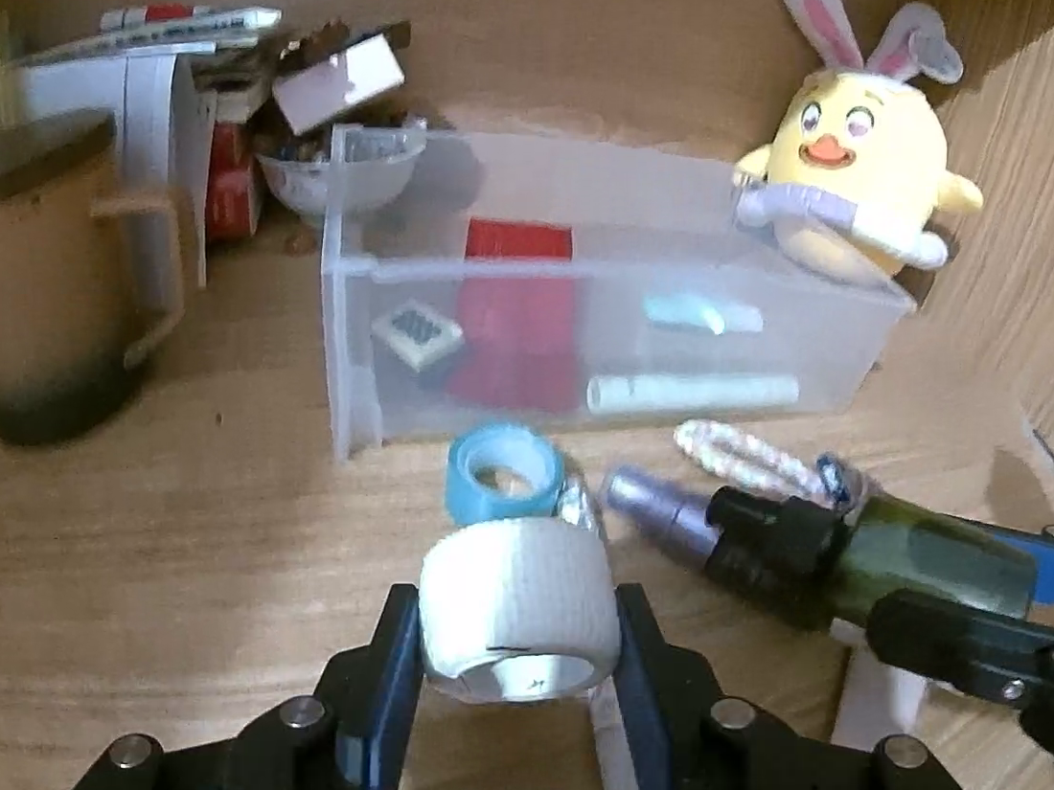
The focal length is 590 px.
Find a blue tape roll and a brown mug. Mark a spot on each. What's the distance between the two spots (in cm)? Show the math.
Blue tape roll: pixel (500, 445), depth ~ 20.5 cm
Brown mug: pixel (48, 337), depth ~ 15.7 cm
Offset across the image ~ 16.5 cm
Depth offset = 20.5 - 15.7 = 4.8 cm
Distance = sqrt(offset across the image**2 + depth offset**2) = sqrt(16.5**2 + 4.8**2) = 17.2 cm
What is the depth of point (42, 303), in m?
0.148
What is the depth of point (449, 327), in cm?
18.1
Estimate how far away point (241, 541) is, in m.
0.175
